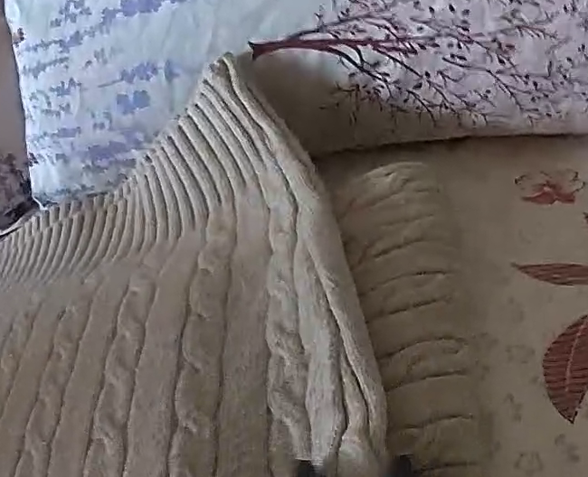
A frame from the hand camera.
Give the depth of the spot at pixel column 345, row 150 relative to the camera. In cm, please. Round it. about 25 centimetres
Give the depth of the spot at pixel column 288, row 284 relative to the camera. In cm, please. Round it. about 16 centimetres
Give the depth of the spot at pixel column 185, row 226 relative to the camera. In cm, please. Round it. about 22 centimetres
